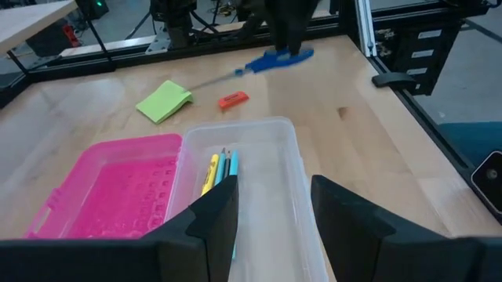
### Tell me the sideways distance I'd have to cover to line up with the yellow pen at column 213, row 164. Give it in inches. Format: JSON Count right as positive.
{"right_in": -2}

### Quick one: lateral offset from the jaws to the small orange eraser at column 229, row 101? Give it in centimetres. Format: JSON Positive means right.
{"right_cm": -5}

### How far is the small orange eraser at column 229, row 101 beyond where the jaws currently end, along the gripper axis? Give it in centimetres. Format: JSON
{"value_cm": 31}

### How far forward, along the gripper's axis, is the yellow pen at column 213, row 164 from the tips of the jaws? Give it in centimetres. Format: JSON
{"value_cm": 18}

